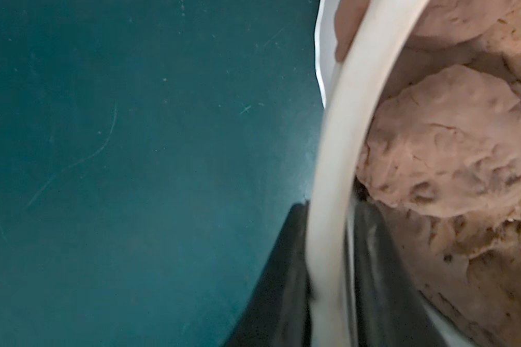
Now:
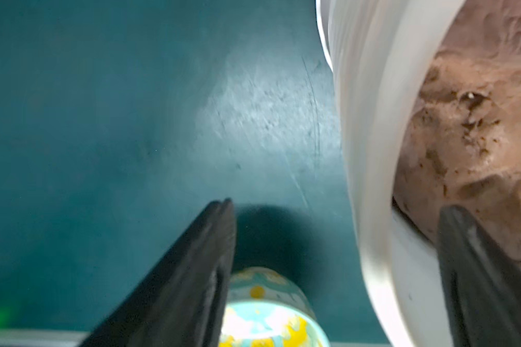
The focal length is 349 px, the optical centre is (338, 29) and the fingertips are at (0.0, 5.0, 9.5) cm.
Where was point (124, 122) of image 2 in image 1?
[208, 296]
